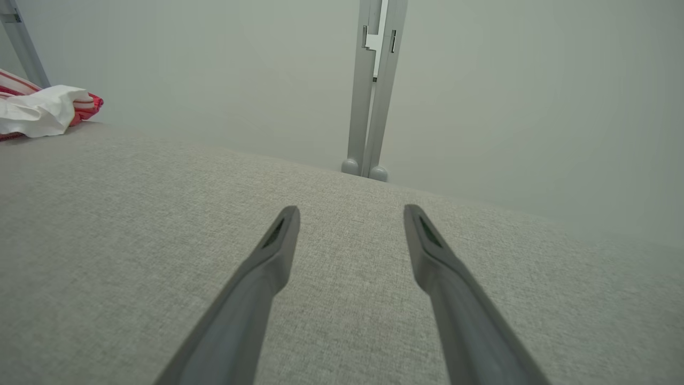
the surface at (419, 238) distance from viewpoint (m)	0.089
the surface at (550, 109) distance from the surface at (466, 305) (m)	0.524
farther one between the surface at (202, 209) and the surface at (550, 109)	surface at (550, 109)
depth of the surface at (512, 206) (m)	0.540
camera-to-surface at (466, 305) distance (m)	0.066
depth of the surface at (537, 203) (m)	0.523
the surface at (202, 209) → the surface at (627, 75) length (m)	0.615
measured depth of the surface at (627, 75) (m)	0.386
